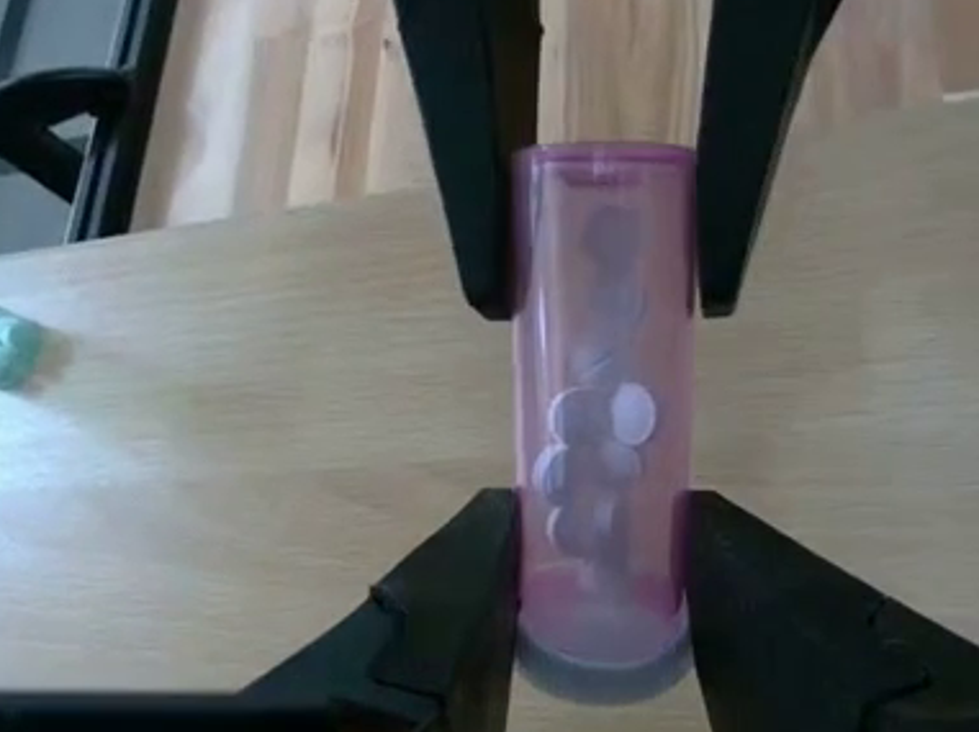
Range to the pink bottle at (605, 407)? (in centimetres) 9.8
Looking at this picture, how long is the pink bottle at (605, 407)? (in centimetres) 6.5
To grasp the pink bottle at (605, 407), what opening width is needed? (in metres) 0.021
